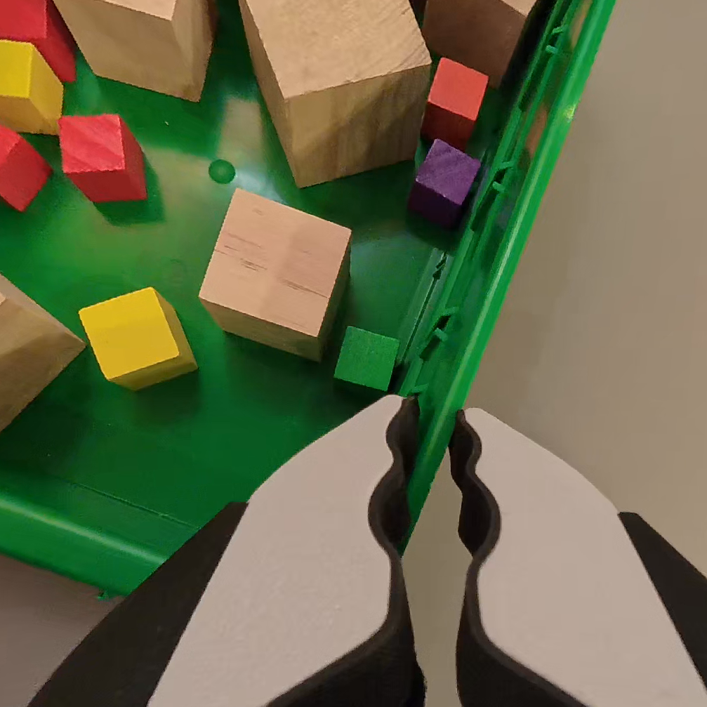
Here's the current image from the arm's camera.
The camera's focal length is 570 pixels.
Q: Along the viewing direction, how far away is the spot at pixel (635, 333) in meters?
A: Somewhere near 0.236 m.
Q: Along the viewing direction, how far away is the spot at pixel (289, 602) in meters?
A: Somewhere near 0.074 m.
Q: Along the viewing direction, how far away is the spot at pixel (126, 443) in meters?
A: Somewhere near 0.217 m.
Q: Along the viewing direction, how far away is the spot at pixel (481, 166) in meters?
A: Somewhere near 0.240 m.
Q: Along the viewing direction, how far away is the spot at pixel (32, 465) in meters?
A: Somewhere near 0.213 m.
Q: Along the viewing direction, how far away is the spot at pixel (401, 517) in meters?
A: Somewhere near 0.094 m.
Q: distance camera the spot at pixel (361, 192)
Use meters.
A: I'd estimate 0.242 m.
